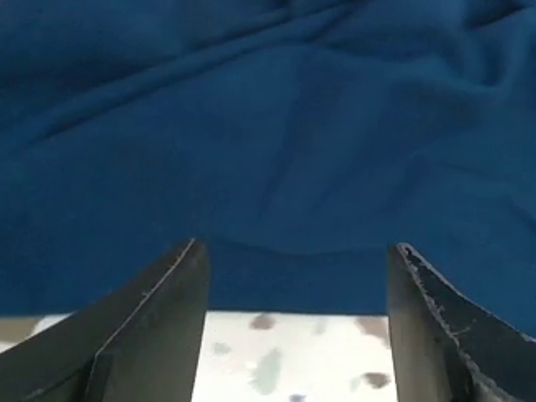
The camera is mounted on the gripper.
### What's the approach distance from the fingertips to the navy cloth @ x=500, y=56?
149mm

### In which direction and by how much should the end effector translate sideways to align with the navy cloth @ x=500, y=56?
88mm to the right

